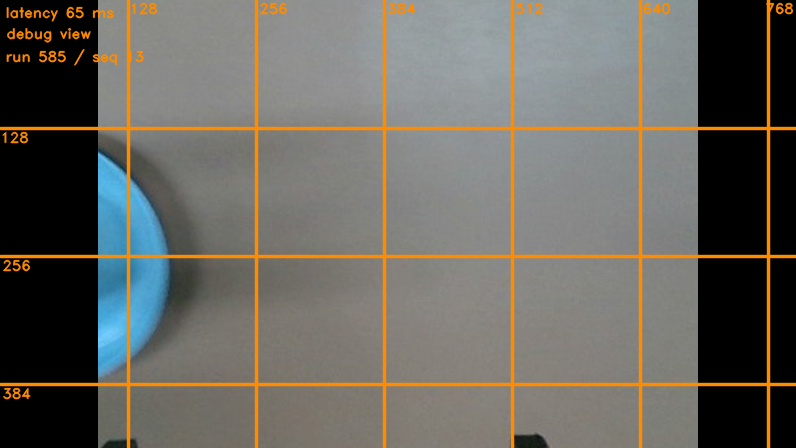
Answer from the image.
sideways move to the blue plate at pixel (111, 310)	left: 18.4 cm
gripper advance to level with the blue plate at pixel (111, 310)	31.8 cm
